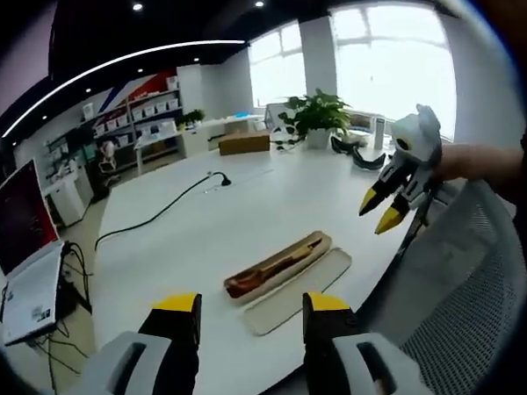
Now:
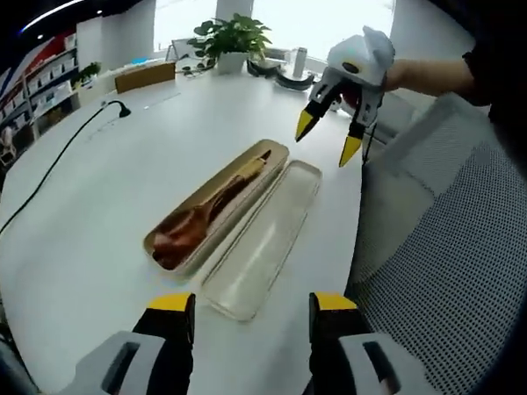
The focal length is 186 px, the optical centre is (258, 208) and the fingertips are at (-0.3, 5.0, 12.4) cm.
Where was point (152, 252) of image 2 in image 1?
[226, 287]
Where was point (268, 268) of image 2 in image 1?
[292, 308]
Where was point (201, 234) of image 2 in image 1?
[256, 285]
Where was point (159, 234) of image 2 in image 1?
[233, 280]
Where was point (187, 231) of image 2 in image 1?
[248, 282]
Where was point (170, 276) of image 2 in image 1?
[232, 302]
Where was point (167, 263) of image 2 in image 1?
[233, 295]
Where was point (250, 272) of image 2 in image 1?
[278, 309]
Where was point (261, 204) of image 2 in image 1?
[301, 274]
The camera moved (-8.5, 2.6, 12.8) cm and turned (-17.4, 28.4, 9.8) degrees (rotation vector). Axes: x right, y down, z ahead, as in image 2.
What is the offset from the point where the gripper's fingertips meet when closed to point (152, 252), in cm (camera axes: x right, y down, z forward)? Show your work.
In image 1: (226, 287)
Lens distortion: too large to triangulate
Depth by eye ≈ 14.6 cm
Right of the camera ≈ -9.6 cm
Down from the camera ≈ 4.0 cm
From the fingertips = (right, down, depth) − fingertips = (-9.6, 4.0, 14.6) − (-0.3, 5.0, 12.4) = (-9.3, -1.0, 2.2) cm
Between the fingers? no
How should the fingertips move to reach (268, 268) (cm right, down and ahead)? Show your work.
In image 1: (292, 308)
Lens distortion: too large to triangulate
Depth by eye ≈ 17.4 cm
Right of the camera ≈ 1.0 cm
Down from the camera ≈ 5.8 cm
From the fingertips = (right, down, depth) − fingertips = (1.0, 5.8, 17.4) − (-0.3, 5.0, 12.4) = (1.3, 0.8, 5.0) cm
Between the fingers? no
